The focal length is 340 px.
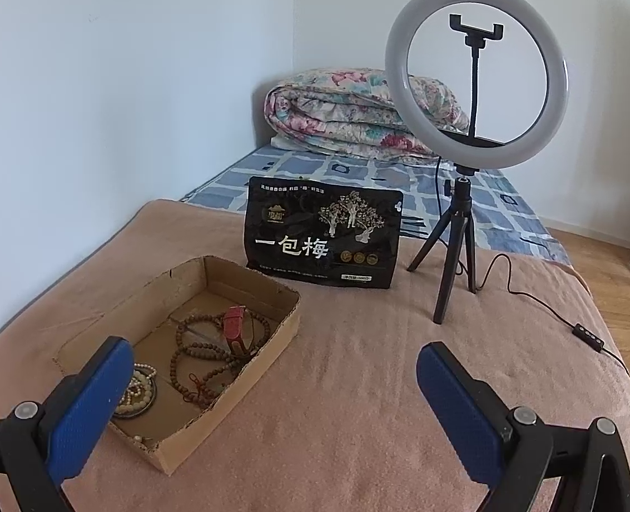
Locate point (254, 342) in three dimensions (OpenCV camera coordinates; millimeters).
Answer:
(-72, 107, 408)

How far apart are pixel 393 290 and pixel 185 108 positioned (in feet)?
2.138

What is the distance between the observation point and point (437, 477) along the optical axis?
27.2cm

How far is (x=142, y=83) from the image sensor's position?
1.887 ft

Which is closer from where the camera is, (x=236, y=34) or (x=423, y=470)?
(x=423, y=470)

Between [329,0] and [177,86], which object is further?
[329,0]

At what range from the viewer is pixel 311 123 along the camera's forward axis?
116.3cm

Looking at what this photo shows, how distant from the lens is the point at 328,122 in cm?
116.2

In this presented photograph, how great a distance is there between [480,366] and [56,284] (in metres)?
0.654

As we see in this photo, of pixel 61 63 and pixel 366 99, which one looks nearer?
pixel 61 63

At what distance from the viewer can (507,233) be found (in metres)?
0.767

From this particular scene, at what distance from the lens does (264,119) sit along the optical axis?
1.281 meters

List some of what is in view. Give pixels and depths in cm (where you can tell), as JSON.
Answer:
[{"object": "brown bead necklace", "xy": [203, 363]}, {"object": "red watch strap", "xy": [234, 328], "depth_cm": 35.2}, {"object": "tripod", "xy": [475, 88], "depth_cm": 37.0}, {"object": "dark disc", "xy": [139, 391], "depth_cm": 31.6}, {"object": "black snack bag", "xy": [322, 238], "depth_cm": 51.8}, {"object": "trailing cable", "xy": [542, 304]}]

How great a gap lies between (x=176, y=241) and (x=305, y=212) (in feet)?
0.855

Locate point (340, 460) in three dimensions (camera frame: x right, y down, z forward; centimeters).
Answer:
(3.0, 19.8, 29.0)

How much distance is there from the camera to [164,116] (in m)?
0.682

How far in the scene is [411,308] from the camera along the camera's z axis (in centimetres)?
49.9

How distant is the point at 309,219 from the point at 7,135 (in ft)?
1.579
